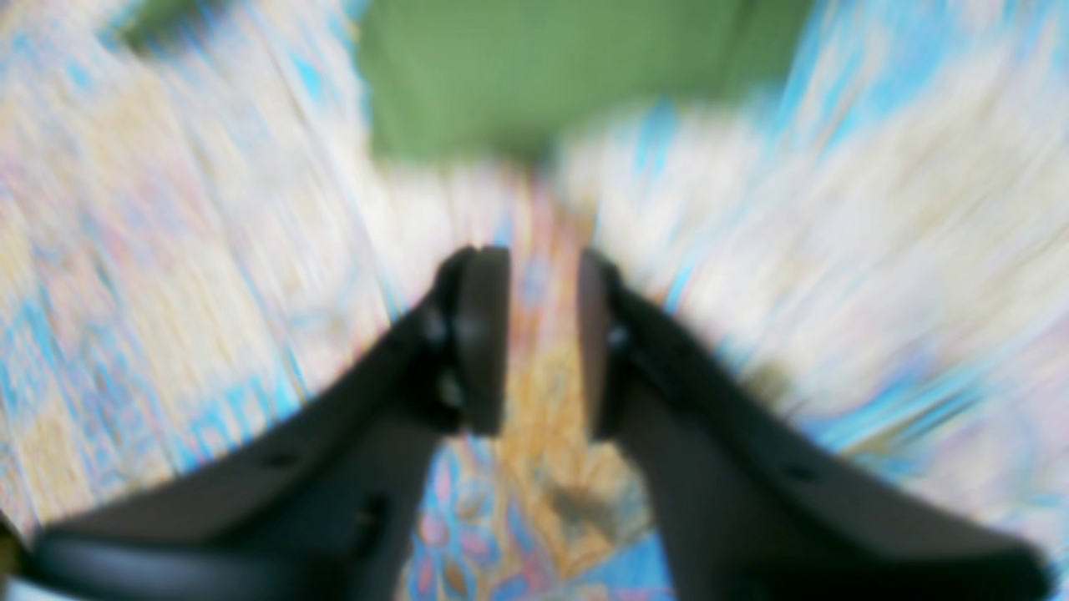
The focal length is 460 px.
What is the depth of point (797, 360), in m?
0.191
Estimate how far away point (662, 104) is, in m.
0.228
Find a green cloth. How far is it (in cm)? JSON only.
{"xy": [488, 72], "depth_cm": 25.7}
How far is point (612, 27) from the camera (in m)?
0.238
